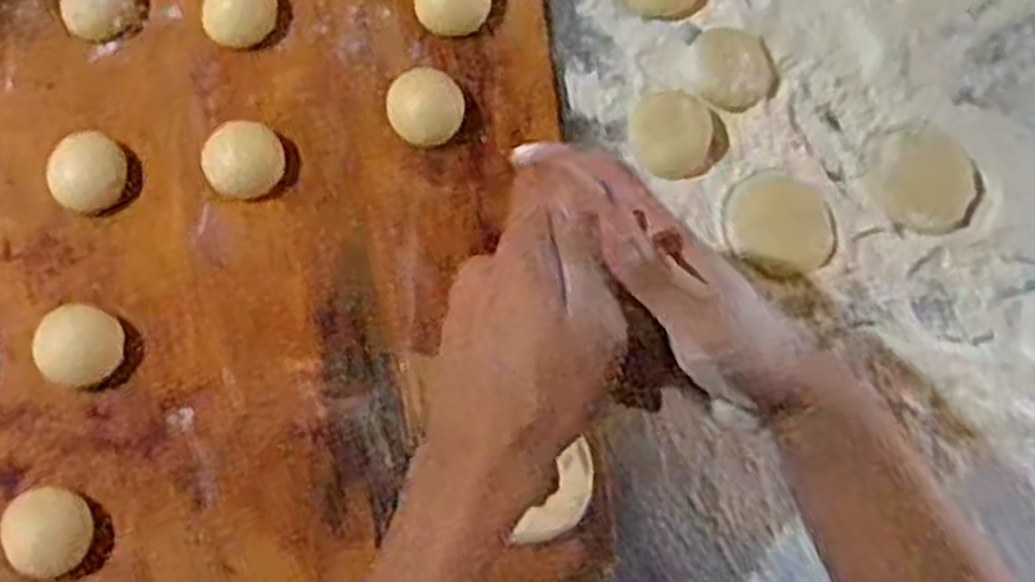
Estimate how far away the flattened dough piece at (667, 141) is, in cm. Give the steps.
Edges: (672, 90), (672, 181)
Real size ≈ 5.6 cm
Size in the image = 181 − 90 = 91 px
Focal length ≈ 980 px
Distance = focal length × real size ÷ size in the image = 980 × 5.6 ÷ 91 = 60.3 cm
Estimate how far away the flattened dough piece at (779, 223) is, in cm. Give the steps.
Edges: (722, 224), (835, 224)
Real size ≈ 6.8 cm
Size in the image = 835 − 722 = 113 px
Distance = focal length × real size ÷ size in the image = 980 × 6.8 ÷ 113 = 59.0 cm
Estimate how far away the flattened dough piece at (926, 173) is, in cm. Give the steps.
Edges: (871, 181), (981, 181)
Real size ≈ 6.7 cm
Size in the image = 981 − 871 = 110 px
Distance = focal length × real size ÷ size in the image = 980 × 6.7 ÷ 110 = 59.7 cm
